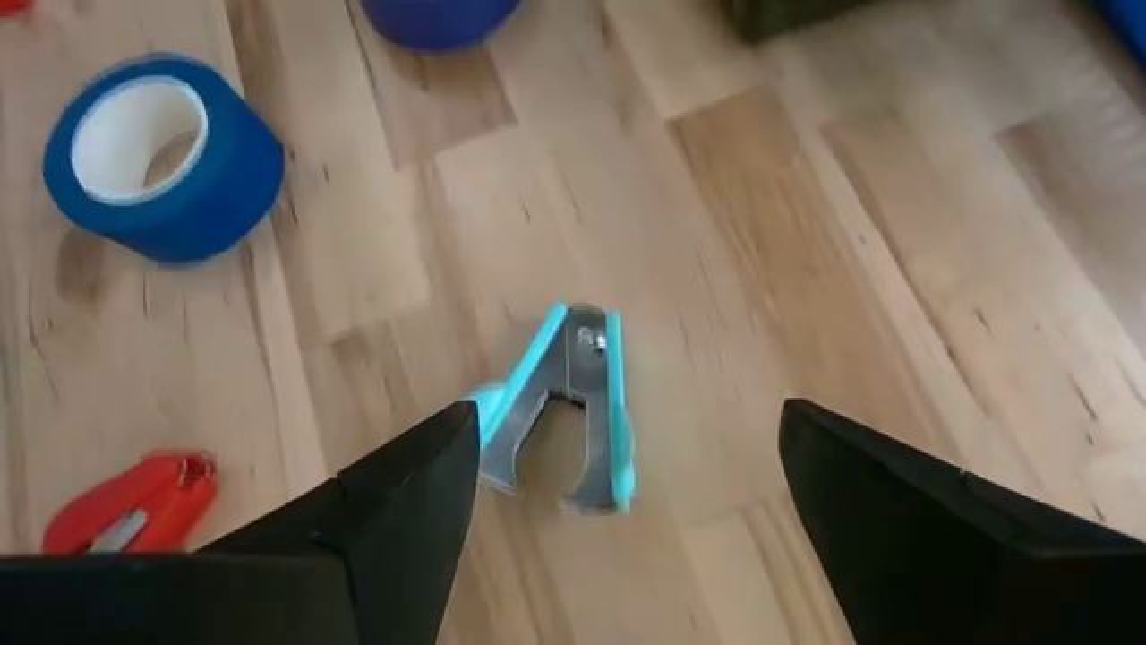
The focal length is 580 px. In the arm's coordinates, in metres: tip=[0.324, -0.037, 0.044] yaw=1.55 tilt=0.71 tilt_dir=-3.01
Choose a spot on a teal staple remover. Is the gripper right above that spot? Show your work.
Teal staple remover: at (570, 368)
Spot straight below the gripper: (646, 455)
Gap right in the image ≈ -0.019 m
Gap up in the image ≈ 0.021 m
Image right, in the arm's axes = (cos(yaw), sin(yaw)) = (cos(1.55), sin(1.55)) = (0.021, 1.000)
Image up, in the arm's axes = (-sin(yaw), cos(yaw)) = (-1.000, 0.021)
Move = gap right * image right + gap up * image up = -0.019 * (0.021, 1.000) + 0.021 * (-1.000, 0.021) = (-0.021, -0.019) m
Target = tip + move = (0.324, -0.037) + (-0.021, -0.019) = (0.303, -0.056) m
Distance to move = sqrt((-0.021)^2 + (-0.019)^2) = 0.028 m
Lined up (within 0.02 m)? 0.028 >= 0.02, so no
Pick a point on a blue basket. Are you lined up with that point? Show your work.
Blue basket: at (427, 34)
Spot straight below the gripper: (646, 455)
Gap right in the image ≈ -0.070 m
Gap up in the image ≈ 0.138 m
Image right, in the arm's axes = (cos(yaw), sin(yaw)) = (cos(1.55), sin(1.55)) = (0.021, 1.000)
Image up, in the arm's axes = (-sin(yaw), cos(yaw)) = (-1.000, 0.021)
Move = gap right * image right + gap up * image up = -0.070 * (0.021, 1.000) + 0.138 * (-1.000, 0.021) = (-0.139, -0.067) m
Target = tip + move = (0.324, -0.037) + (-0.139, -0.067) = (0.185, -0.104) m
Distance to move = sqrt((-0.139)^2 + (-0.067)^2) = 0.154 m
Lined up (within 0.02 m)? 0.154 >= 0.02, so no
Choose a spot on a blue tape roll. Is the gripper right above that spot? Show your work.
Blue tape roll: at (162, 97)
Spot straight below the gripper: (646, 455)
Gap right in the image ≈ -0.151 m
Gap up in the image ≈ 0.110 m
Image right, in the arm's axes = (cos(yaw), sin(yaw)) = (cos(1.55), sin(1.55)) = (0.021, 1.000)
Image up, in the arm's axes = (-sin(yaw), cos(yaw)) = (-1.000, 0.021)
Move = gap right * image right + gap up * image up = -0.151 * (0.021, 1.000) + 0.110 * (-1.000, 0.021) = (-0.113, -0.149) m
Target = tip + move = (0.324, -0.037) + (-0.113, -0.149) = (0.211, -0.186) m
Distance to move = sqrt((-0.113)^2 + (-0.149)^2) = 0.187 m
Lined up (within 0.02 m)? 0.187 >= 0.02, so no
